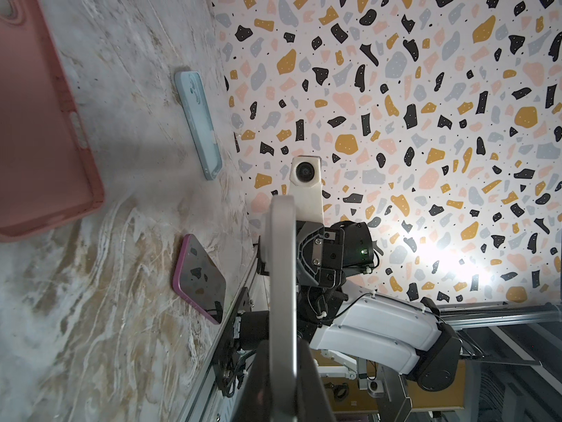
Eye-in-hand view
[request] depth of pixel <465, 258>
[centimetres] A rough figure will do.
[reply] 72
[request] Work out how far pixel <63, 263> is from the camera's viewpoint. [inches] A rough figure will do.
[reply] 6
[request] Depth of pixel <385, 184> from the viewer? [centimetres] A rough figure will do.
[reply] 69
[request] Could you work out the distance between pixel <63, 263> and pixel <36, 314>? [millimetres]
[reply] 30
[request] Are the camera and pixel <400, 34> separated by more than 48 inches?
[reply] no
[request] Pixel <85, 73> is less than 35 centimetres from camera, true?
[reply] yes
